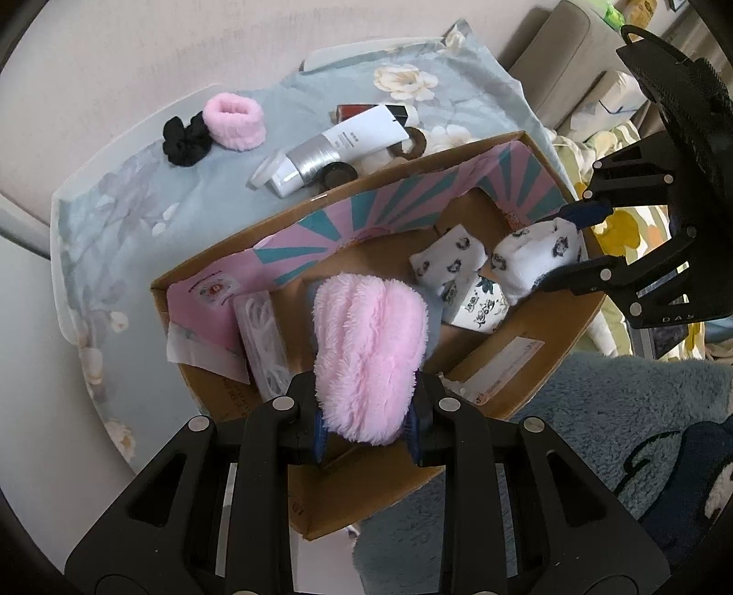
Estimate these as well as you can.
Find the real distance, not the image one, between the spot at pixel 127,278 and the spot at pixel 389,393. Around 27 centimetres, point to point.
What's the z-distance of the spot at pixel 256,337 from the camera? Around 20 centimetres.
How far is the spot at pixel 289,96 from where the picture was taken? 27 centimetres from the camera.
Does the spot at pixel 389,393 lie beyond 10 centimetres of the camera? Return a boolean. False
